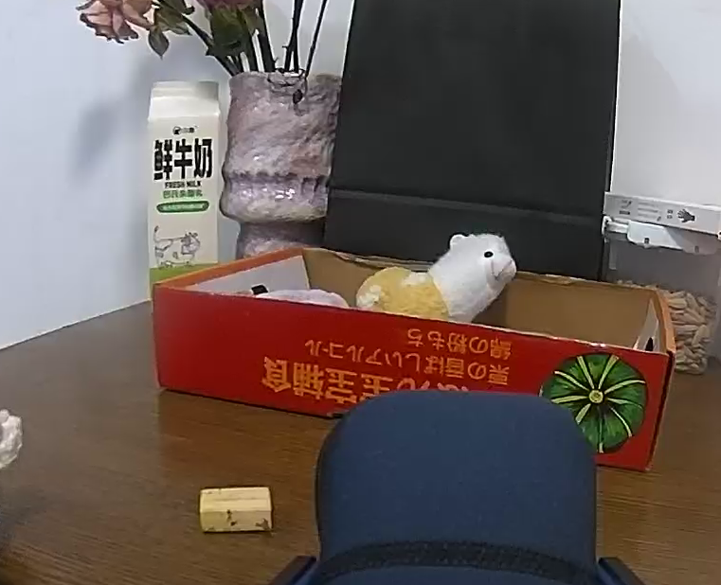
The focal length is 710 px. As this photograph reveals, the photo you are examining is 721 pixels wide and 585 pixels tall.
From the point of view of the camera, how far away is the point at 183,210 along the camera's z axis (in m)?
0.686

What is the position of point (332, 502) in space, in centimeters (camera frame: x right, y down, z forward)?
(-0.6, 4.4, 14.3)

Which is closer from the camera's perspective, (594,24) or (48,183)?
(594,24)

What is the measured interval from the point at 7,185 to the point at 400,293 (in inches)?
29.98

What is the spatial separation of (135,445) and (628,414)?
0.908 feet

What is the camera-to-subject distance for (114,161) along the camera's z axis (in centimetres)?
91.3

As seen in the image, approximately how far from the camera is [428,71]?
61.8 centimetres

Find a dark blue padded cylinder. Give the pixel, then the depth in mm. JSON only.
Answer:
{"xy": [457, 536], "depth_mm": 122}

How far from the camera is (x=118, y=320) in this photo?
664 millimetres

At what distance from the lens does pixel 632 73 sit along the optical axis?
2.127ft

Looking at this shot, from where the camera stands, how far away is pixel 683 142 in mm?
638

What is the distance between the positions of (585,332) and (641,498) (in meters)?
0.260

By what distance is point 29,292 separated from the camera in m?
1.015

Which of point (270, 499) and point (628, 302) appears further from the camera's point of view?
point (628, 302)

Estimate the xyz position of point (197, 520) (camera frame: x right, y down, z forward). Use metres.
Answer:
(-0.076, 0.100, 0.303)

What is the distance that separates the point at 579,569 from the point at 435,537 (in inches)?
1.10

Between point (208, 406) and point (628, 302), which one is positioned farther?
point (628, 302)

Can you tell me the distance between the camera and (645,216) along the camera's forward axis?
1.845 feet
